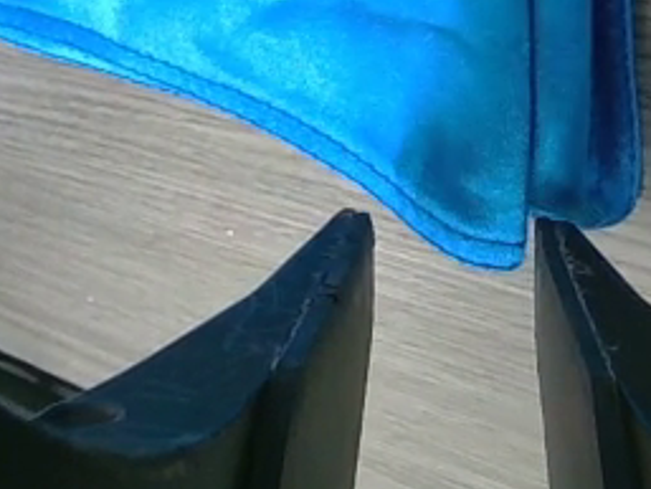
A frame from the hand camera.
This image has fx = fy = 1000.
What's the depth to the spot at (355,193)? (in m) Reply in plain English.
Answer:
Looking through the camera, the spot at (355,193) is about 0.194m away.
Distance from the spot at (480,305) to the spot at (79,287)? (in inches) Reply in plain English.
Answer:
The 3D distance between the spot at (79,287) and the spot at (480,305) comes to 6.2in.
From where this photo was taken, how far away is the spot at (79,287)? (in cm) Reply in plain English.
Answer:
In this image, the depth of the spot at (79,287) is roughly 31.2cm.
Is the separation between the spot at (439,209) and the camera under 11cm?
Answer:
no
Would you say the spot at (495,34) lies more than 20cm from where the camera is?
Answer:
no
